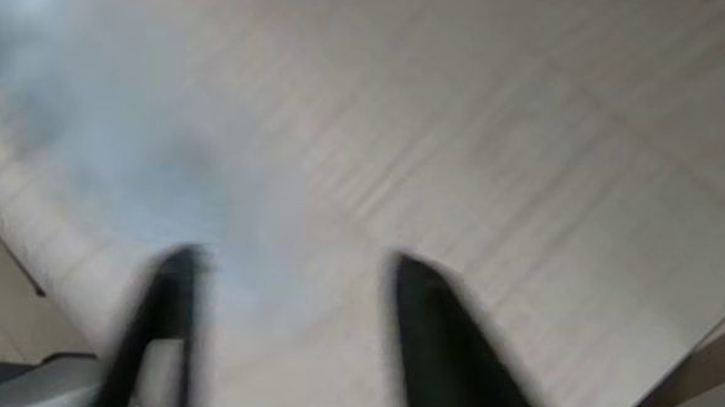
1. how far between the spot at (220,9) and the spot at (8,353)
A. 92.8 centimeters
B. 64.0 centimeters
A. 92.8 centimeters
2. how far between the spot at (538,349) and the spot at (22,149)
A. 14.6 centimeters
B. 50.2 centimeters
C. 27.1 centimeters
C. 27.1 centimeters
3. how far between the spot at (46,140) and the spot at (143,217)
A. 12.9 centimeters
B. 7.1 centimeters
B. 7.1 centimeters
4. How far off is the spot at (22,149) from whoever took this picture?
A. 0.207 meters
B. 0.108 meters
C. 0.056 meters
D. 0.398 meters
D. 0.398 meters
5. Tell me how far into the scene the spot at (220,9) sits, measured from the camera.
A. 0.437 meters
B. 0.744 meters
A. 0.437 meters
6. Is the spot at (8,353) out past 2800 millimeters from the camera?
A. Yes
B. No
B. No
